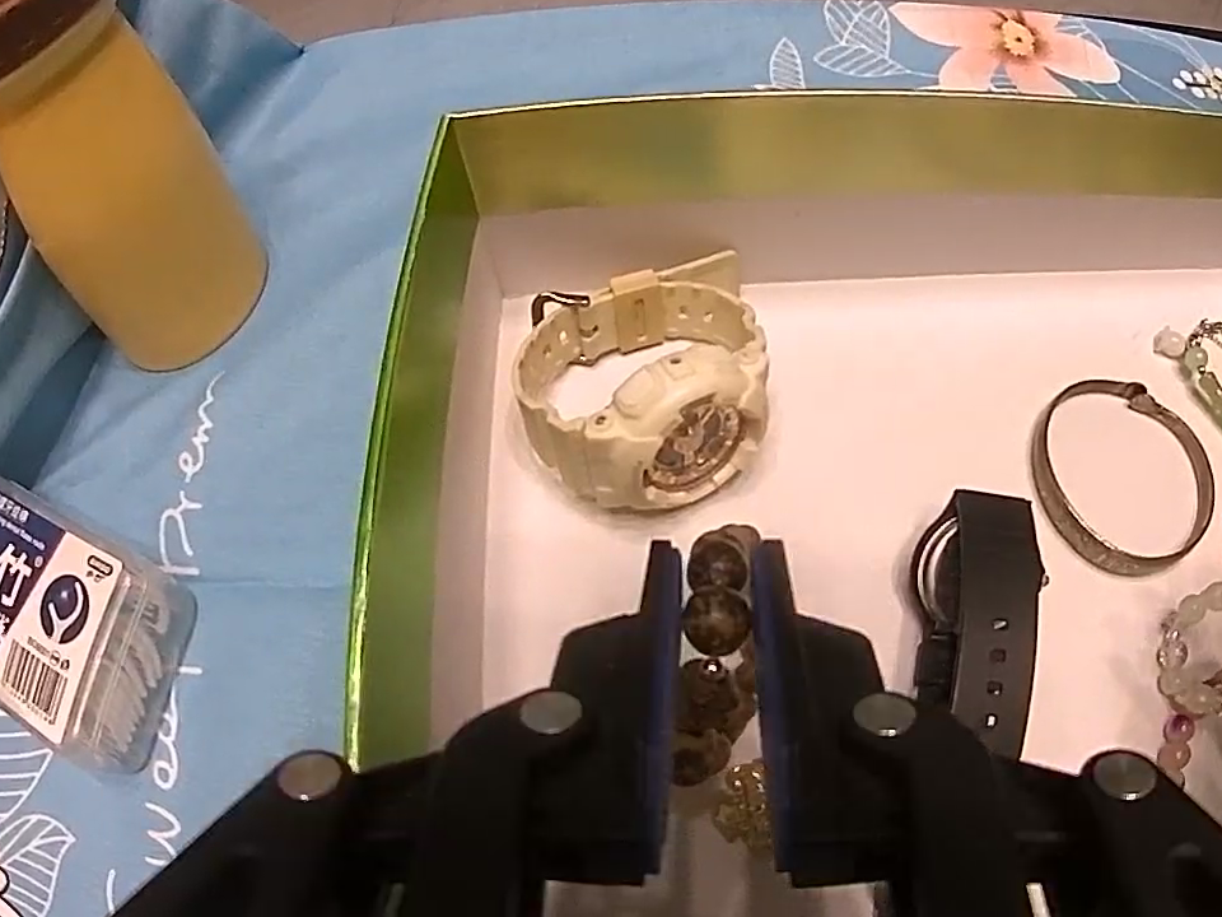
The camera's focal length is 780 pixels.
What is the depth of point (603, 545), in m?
0.191
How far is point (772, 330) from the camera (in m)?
0.226
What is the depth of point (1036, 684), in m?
0.171
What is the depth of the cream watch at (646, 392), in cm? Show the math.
True size ≈ 5.8 cm
Endpoints: (523, 421), (766, 364)
Size in the image = √((766 - 523)² + (421 - 364)²) = 250 px
Depth = focal length × true size / size in the image = 780 × 5.8 / 250 = 18.1 cm
